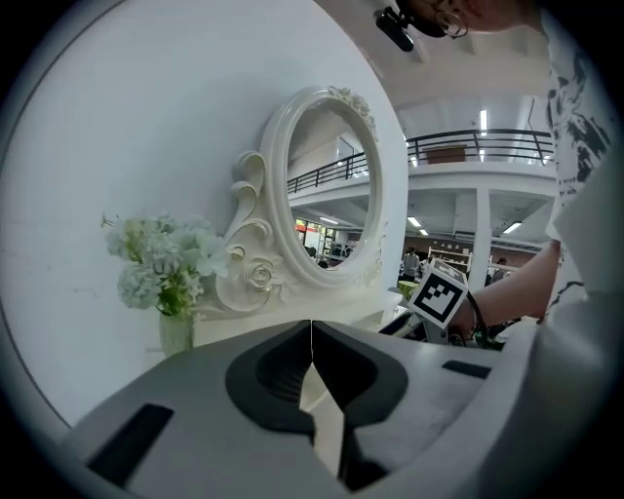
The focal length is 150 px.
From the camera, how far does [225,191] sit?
261 mm

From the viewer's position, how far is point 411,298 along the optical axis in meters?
0.18

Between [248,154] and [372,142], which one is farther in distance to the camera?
[372,142]

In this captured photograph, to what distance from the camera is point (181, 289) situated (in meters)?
0.13

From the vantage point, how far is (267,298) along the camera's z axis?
0.976 ft

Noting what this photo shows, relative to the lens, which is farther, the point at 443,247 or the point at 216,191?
the point at 443,247

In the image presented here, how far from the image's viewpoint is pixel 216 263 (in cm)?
15.5

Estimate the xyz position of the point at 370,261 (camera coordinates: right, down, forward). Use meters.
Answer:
(0.243, 0.045, 0.573)

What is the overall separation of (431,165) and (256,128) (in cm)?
324.1

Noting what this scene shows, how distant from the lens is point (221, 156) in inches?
9.49

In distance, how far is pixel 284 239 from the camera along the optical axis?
0.983 ft

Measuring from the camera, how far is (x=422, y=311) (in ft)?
0.55

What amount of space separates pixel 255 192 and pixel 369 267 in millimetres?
502

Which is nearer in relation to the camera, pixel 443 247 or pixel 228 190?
pixel 228 190

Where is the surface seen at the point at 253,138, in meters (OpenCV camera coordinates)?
(-0.128, -0.251, 0.272)

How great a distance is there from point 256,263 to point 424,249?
22.048 ft

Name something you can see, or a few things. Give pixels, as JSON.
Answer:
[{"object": "oval mirror", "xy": [327, 195]}]

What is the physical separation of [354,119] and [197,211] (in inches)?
23.51
